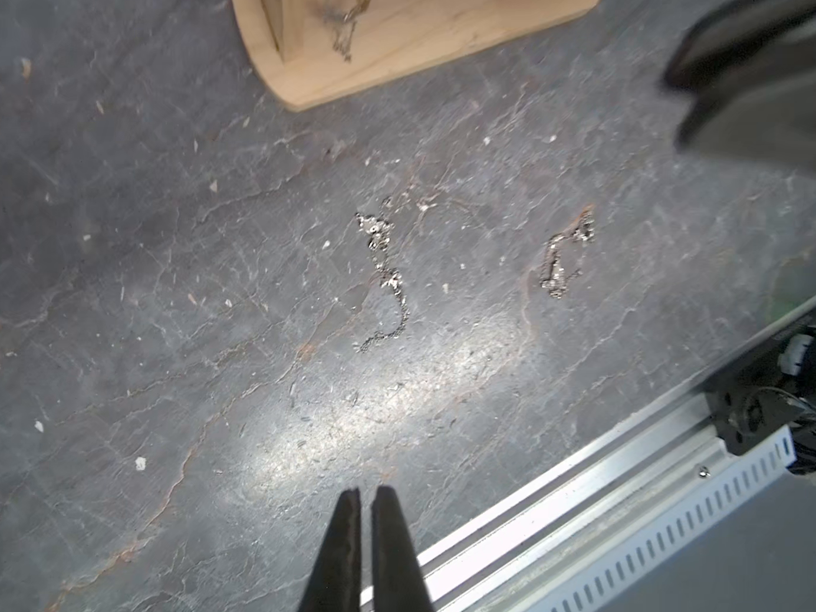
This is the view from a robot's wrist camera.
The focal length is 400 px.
Tell me whether the wooden stand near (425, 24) is left or right of the end effector. Reply in plain English.
=> Right, no doubt.
how far forward along the gripper's pointing direction is the wooden stand relative to the finger tips
Reply in plain English.
=> Around 23.6 centimetres to go.
How big a vertical shift, in the gripper's own frame, aims the gripper at the wooden stand? Reply in plain English.
=> Just 11.8 centimetres up.
